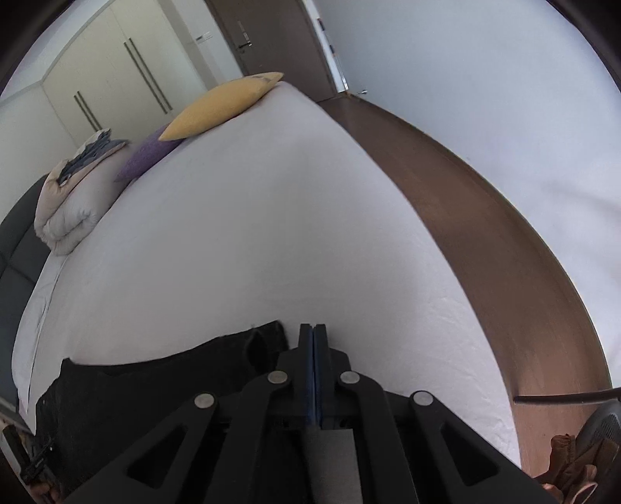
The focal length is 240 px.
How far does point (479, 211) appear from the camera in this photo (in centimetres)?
82.3

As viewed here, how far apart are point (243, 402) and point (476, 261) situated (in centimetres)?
91.3

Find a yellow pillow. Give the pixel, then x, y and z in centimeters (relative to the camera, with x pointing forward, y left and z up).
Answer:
(225, 105), at (58.5, 26.5, 50.5)

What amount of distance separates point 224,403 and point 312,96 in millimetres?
2760

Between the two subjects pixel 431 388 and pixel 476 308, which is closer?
pixel 431 388

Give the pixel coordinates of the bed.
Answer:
[252,233]

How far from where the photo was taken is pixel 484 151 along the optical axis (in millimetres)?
808

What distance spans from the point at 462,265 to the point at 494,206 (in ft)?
1.296

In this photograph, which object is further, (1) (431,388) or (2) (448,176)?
(2) (448,176)

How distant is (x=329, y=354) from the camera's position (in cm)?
9.6

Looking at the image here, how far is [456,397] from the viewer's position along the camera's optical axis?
0.098 m

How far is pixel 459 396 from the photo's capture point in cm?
9.8

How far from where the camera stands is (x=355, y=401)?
6.9 centimetres

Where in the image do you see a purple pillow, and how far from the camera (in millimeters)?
(150, 159), 705 millimeters

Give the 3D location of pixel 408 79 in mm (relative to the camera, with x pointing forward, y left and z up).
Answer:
(1045, -618, 1172)

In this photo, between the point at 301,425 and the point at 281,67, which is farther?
the point at 281,67

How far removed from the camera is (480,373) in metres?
0.101

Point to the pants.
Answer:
[163, 388]

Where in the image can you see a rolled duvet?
(70, 217)

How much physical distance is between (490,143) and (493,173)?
151 mm

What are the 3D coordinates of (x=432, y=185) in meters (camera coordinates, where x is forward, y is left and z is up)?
(0.988, -0.592, 0.385)

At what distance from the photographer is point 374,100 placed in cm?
162.2
